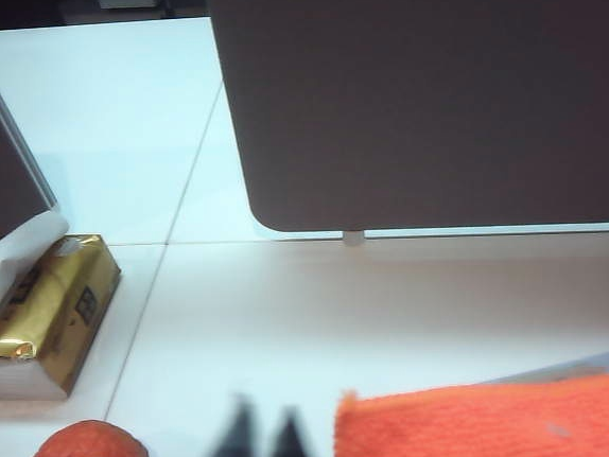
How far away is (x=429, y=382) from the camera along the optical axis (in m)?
0.378

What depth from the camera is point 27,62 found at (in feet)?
3.116

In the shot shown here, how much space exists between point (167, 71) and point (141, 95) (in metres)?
0.094

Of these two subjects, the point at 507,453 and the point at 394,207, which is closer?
the point at 507,453

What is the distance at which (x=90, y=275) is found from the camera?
1.412 ft

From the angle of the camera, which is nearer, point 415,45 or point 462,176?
point 415,45

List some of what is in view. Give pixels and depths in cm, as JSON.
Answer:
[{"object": "tissue box", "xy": [40, 311], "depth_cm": 38.5}]

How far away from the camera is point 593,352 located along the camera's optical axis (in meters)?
0.386

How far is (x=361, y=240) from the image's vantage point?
49.7 centimetres

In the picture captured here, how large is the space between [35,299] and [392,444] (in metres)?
0.356

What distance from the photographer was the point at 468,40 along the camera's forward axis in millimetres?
351

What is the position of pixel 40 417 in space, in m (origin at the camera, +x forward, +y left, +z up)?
(0.383, 0.207, -0.149)

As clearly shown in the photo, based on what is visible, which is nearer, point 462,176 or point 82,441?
point 82,441

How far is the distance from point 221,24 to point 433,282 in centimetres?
28.8

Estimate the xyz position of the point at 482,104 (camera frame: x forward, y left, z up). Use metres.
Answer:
(0.385, -0.142, 0.099)

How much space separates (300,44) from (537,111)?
0.649 ft

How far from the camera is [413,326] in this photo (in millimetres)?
419

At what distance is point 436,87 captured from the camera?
376 millimetres
